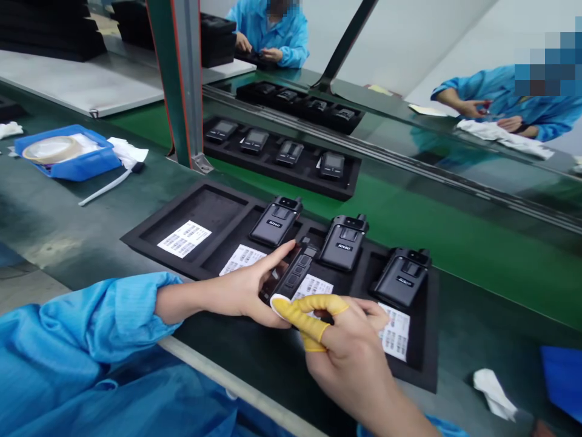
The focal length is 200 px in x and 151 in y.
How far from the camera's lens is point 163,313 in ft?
0.614

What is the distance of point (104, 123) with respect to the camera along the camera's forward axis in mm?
423

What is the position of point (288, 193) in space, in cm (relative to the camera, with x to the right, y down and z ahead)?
(-1.0, -7.6, 47.0)

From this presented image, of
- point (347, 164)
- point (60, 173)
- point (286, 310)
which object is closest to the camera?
point (286, 310)

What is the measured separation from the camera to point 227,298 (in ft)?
0.651

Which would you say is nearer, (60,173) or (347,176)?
(60,173)

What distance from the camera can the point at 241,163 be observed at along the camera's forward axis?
1.542 ft

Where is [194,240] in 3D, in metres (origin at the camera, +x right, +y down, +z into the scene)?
(-0.164, 0.050, 0.307)

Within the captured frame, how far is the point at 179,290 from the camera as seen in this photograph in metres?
0.200

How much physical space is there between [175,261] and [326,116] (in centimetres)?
85.1

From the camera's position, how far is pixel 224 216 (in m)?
0.353

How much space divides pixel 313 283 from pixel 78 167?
0.500 meters

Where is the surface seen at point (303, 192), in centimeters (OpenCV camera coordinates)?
(2.6, -8.1, 48.8)

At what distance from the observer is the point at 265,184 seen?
0.458 metres

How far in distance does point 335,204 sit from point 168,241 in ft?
1.302

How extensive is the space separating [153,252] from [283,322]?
0.217 m

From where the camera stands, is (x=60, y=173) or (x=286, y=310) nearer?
(x=286, y=310)

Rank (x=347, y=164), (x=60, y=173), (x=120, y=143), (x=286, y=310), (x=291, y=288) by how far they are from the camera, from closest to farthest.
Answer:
1. (x=286, y=310)
2. (x=291, y=288)
3. (x=60, y=173)
4. (x=120, y=143)
5. (x=347, y=164)

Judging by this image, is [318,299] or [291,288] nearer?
[318,299]

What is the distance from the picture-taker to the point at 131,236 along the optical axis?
0.839 ft

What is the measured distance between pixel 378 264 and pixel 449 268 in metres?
0.704

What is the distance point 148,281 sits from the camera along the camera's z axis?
0.633 ft

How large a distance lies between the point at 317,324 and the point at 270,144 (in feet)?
1.847
